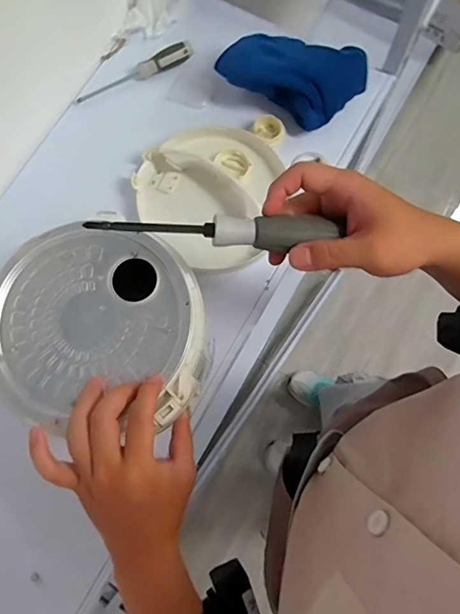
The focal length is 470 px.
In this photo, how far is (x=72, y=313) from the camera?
43.2 cm

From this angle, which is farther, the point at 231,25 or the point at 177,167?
the point at 231,25

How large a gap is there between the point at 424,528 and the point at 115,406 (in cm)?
23.6

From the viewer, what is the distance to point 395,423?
37.6 cm

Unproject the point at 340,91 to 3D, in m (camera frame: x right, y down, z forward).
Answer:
(0.152, -0.296, 0.641)

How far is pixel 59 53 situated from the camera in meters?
0.740

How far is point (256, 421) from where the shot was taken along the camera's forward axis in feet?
4.969

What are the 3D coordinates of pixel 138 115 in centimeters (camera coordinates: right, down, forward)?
(-14.2, -29.8, 72.7)

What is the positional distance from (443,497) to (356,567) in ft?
0.247

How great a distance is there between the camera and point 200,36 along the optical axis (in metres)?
0.724

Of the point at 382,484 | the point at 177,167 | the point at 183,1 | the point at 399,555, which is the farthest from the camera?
the point at 183,1

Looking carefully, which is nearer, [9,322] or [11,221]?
[9,322]

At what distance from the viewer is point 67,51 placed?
74.1 centimetres

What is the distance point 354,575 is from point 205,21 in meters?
0.765

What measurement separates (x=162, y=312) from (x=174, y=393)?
0.074 meters

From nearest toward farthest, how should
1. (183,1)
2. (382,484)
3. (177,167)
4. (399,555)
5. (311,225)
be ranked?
(399,555)
(382,484)
(311,225)
(177,167)
(183,1)

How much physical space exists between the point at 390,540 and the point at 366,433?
0.411 feet

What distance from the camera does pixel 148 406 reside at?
0.380m

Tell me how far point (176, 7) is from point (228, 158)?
0.895 feet

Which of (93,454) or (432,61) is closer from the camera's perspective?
(93,454)

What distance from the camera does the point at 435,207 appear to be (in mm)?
1739

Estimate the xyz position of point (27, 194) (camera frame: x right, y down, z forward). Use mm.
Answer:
(-320, -178, 742)

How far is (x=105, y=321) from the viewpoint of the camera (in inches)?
16.95
